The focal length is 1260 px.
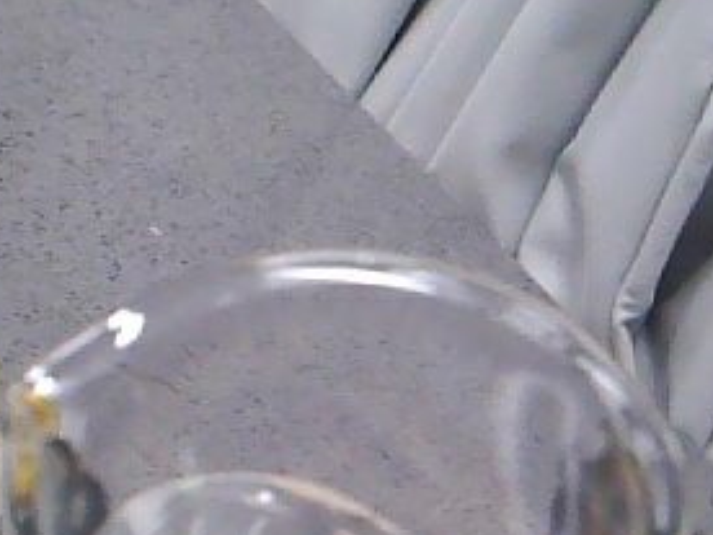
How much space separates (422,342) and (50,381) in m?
0.03

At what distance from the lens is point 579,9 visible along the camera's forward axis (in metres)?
0.57

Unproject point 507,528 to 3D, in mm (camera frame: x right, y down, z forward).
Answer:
(14, 24, 118)

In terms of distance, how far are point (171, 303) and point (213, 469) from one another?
0.71 inches

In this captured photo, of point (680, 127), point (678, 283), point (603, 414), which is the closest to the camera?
point (603, 414)

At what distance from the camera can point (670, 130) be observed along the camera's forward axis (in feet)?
1.82

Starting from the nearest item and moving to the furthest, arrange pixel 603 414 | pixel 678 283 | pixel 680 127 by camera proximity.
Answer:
1. pixel 603 414
2. pixel 680 127
3. pixel 678 283

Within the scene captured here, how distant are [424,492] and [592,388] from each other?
0.02 meters

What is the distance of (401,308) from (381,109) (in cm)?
55.9

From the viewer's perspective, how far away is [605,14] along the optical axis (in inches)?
22.69

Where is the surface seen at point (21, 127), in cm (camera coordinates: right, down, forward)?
(-13.2, -5.5, 49.8)

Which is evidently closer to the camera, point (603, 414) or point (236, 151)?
point (603, 414)

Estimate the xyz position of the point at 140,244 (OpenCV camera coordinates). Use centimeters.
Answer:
(-8.3, -0.9, 48.6)

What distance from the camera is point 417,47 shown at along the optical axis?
64.6 centimetres

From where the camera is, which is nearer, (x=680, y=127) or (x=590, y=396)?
(x=590, y=396)

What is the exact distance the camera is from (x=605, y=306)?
602 mm

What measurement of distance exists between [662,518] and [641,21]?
51.2 cm

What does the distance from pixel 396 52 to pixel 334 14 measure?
39mm

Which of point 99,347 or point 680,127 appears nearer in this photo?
point 99,347

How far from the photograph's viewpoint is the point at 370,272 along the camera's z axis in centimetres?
10.9

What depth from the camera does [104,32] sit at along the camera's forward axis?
1.903 feet

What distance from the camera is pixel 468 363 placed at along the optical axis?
0.11 m

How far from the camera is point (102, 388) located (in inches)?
4.24
